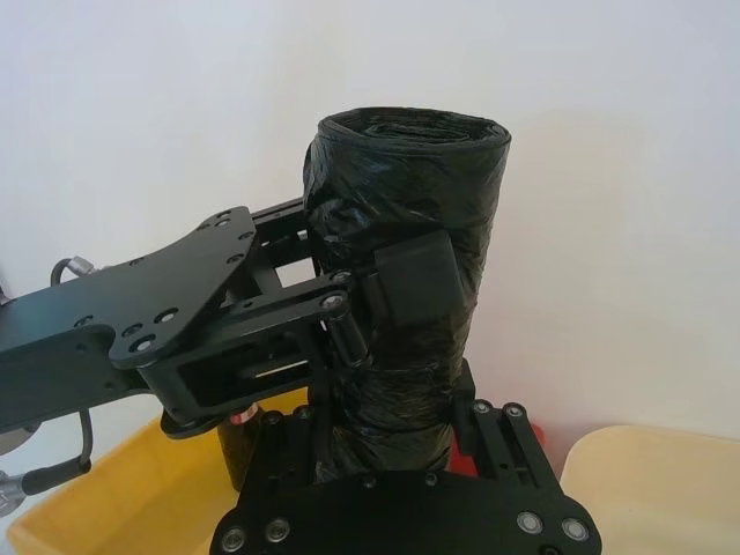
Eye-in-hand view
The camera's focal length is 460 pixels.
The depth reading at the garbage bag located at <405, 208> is 106 mm.
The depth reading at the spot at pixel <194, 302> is 114 mm.
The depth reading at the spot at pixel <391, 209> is 107 mm.
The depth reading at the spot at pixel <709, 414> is 303 mm.
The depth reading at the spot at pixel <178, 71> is 407 mm.
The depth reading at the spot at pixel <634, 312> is 302 mm.
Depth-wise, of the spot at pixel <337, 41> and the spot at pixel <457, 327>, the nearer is the spot at pixel <457, 327>.
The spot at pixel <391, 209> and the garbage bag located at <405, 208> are 3 mm apart.
